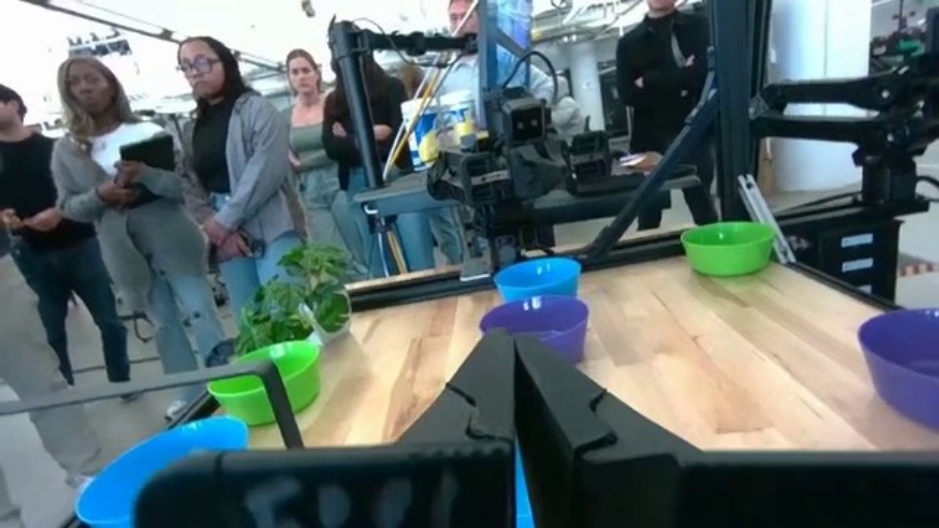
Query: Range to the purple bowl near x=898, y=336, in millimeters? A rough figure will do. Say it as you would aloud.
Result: three hundred eighty-eight millimetres
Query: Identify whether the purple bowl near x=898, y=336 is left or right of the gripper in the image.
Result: right
